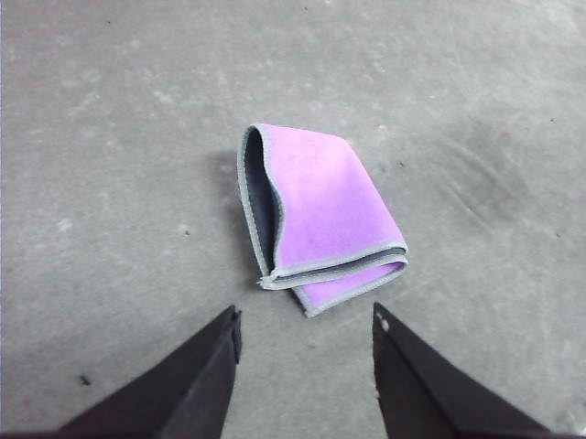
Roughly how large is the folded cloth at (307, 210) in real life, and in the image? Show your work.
True size: about 14.8 cm
Edges: (268, 124), (348, 299)
Size in pixels = sqrt((348 - 268)^2 + (299 - 124)^2) = 192 px
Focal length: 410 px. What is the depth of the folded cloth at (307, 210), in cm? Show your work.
Depth = focal length * true size / size in pixels = 410 * 14.8 / 192 = 31.6 cm
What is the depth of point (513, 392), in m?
0.312
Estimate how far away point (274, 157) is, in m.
0.312
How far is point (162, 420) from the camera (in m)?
0.072
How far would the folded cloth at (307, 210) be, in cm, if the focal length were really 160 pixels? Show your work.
Depth = focal length * true size / size in pixels = 160 * 14.8 / 192 = 12.3 cm
